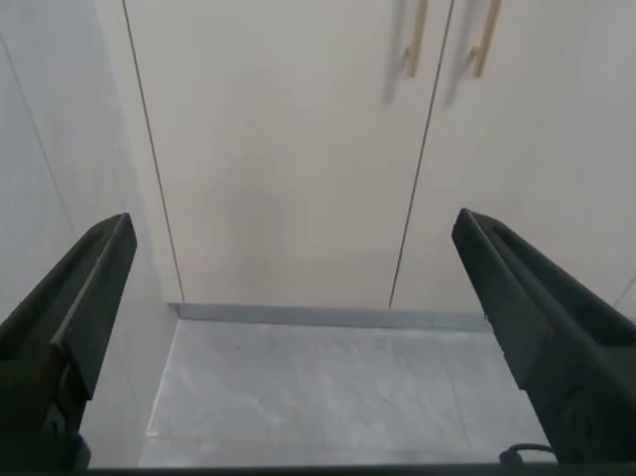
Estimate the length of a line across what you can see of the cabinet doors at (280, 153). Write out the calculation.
True size ≈ 39.0 cm
Opposite edges: (156, 153), (419, 153)
Size in the image = 419 - 156 = 263 px
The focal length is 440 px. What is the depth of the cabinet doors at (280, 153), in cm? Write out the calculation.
Depth = focal length * true size / size in the image = 440 * 39.0 / 263 = 65.2 cm
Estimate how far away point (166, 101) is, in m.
0.604
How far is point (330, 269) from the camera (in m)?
0.779
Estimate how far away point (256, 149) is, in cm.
64.1
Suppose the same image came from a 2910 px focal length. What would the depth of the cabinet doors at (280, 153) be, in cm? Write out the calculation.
Depth = focal length * true size / size in the image = 2910 * 39.0 / 263 = 431.5 cm
